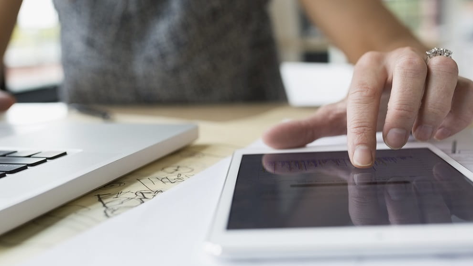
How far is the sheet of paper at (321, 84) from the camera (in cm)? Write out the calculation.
Edge pixels: (281, 75), (351, 77)
Real span ≈ 24.3 cm
Span in pixels = √((351 − 281)² + (77 − 75)²) = 70 px
Focal length ≈ 450 px
Distance = focal length × real span ÷ span in pixels = 450 × 24.3 ÷ 70 = 156.2 cm
